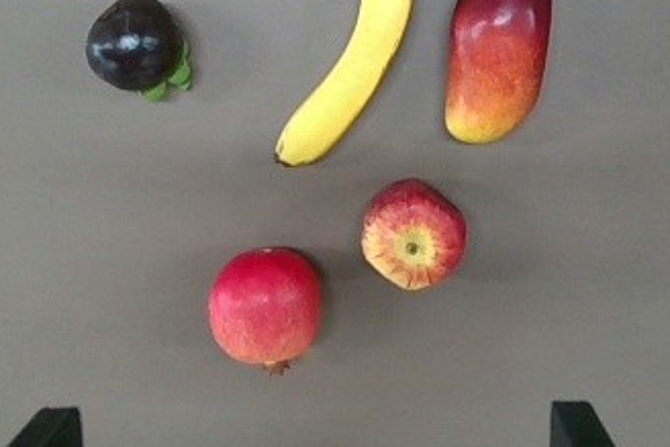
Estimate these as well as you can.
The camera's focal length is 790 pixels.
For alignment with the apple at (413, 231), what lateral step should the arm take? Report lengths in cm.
Right: 3.6 cm

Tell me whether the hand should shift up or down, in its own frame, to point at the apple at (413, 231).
Down

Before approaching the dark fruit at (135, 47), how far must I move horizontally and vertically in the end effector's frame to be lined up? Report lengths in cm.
Left: 14.0 cm, up: 8.0 cm

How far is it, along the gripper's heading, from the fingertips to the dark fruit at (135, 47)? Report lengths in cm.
Roughly 34.5 cm

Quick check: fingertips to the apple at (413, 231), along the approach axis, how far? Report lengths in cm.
Roughly 34.3 cm

